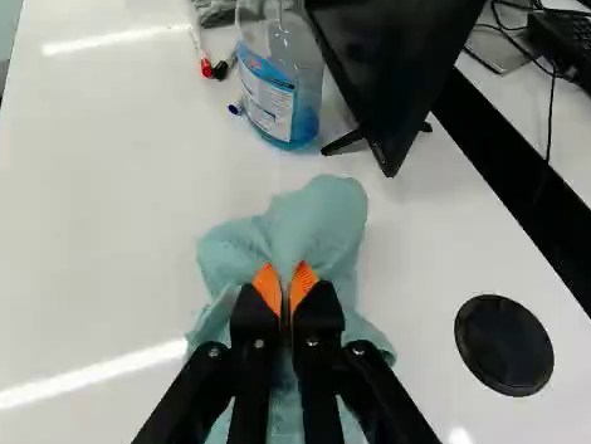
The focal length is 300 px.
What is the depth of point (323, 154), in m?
0.383
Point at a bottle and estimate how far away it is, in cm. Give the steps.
Position in the image: (281, 66)
Endpoints: (240, 31), (308, 25)
Size in the image = √((308 - 240)² + (31 - 25)²) = 68 px
True size ≈ 6.6 cm
Depth = focal length × true size / size in the image = 300 × 6.6 / 68 = 29.1 cm
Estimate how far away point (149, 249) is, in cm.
32.0
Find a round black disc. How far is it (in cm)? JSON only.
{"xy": [502, 341], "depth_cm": 27.6}
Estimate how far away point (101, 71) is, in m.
0.462
